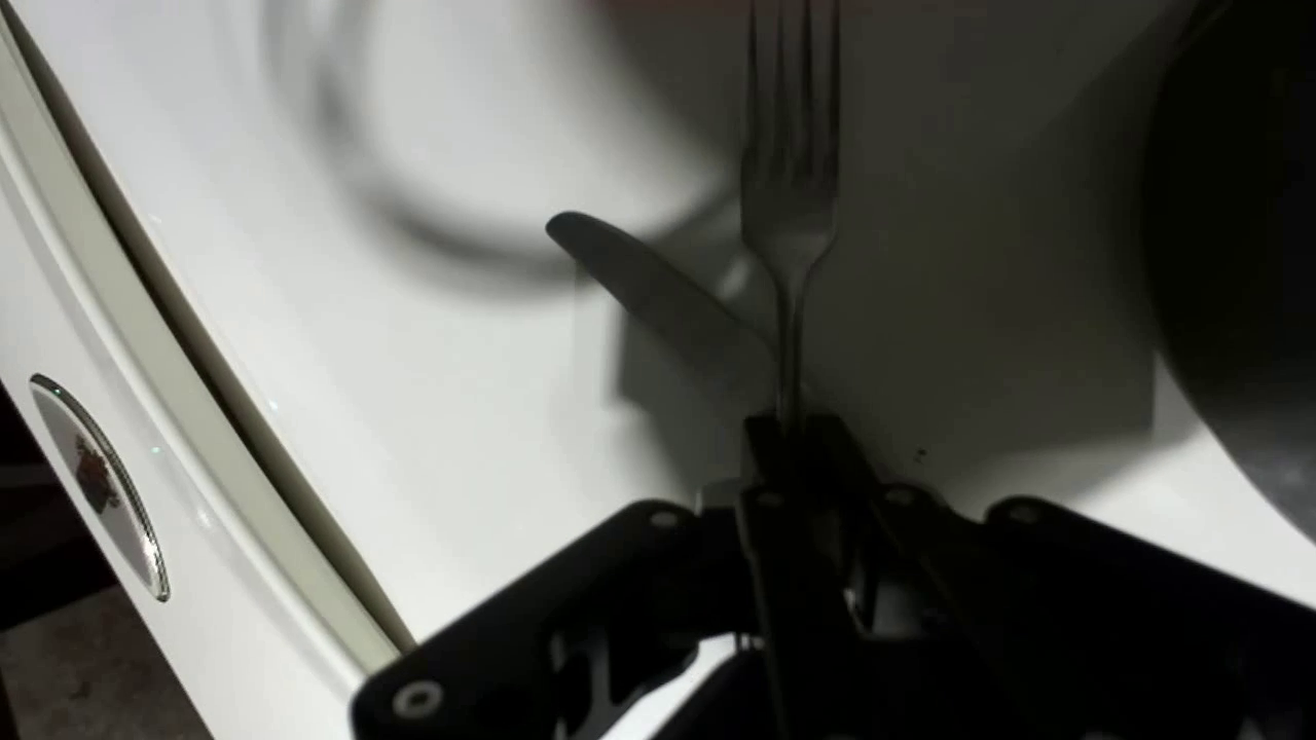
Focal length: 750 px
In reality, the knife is 16 mm wide.
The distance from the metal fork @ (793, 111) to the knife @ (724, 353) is 58 mm.
